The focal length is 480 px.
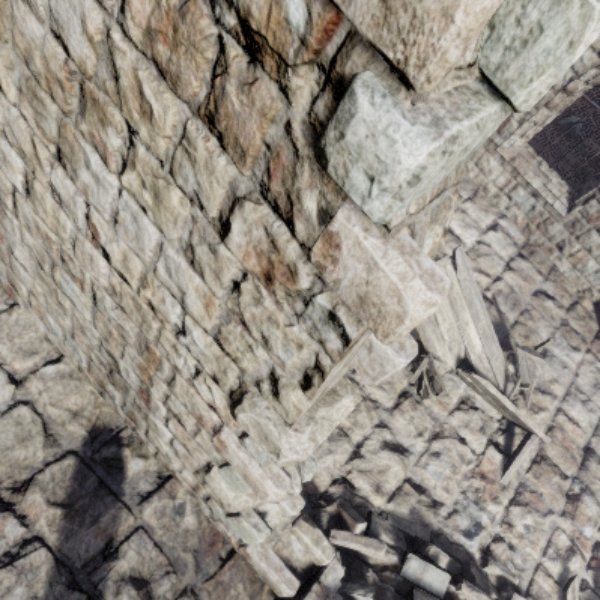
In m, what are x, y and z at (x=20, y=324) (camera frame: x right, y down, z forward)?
(-3.40, 0.31, 5.68)

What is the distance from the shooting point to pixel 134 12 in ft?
7.23

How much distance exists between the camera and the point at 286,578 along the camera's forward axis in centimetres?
506

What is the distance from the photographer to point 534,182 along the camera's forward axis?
35.9 feet

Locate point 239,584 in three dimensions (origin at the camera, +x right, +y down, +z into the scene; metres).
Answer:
(-0.72, 3.38, 5.40)

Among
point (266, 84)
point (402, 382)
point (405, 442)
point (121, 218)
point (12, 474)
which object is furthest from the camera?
point (402, 382)

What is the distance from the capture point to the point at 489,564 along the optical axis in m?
6.84

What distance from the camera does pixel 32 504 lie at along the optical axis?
192 inches

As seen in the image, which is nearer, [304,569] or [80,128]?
[80,128]

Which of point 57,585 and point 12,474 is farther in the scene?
point 12,474

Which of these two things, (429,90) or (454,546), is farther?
(454,546)

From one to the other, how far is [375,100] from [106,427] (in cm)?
523

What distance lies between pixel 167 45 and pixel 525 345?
9299 mm

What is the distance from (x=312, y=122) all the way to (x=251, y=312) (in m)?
1.15

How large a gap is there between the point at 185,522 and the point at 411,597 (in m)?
2.96

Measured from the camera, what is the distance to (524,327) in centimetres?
997

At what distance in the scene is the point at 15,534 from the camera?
4688 mm

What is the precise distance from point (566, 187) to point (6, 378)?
11119mm

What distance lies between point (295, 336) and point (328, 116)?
115cm

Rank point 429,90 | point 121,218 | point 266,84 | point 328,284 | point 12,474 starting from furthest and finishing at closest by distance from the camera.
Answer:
point 12,474, point 121,218, point 328,284, point 266,84, point 429,90

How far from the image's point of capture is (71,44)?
8.48 ft

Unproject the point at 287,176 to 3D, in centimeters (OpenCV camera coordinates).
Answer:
(-6, -51, 208)

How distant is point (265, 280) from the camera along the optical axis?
2.48 meters
